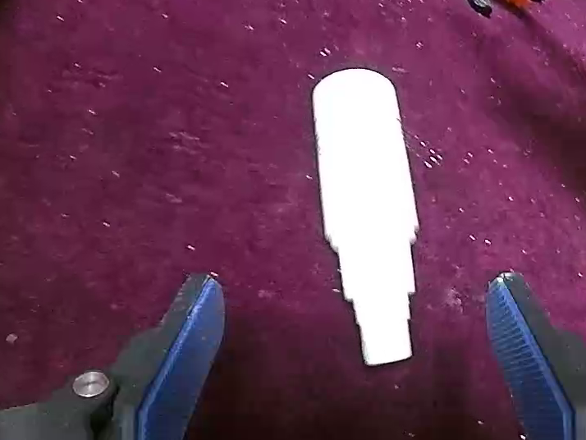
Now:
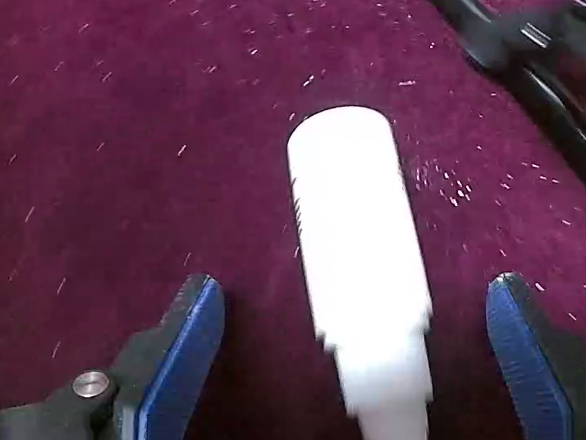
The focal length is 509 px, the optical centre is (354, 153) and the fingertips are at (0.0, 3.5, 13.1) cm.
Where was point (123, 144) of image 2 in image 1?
[169, 77]
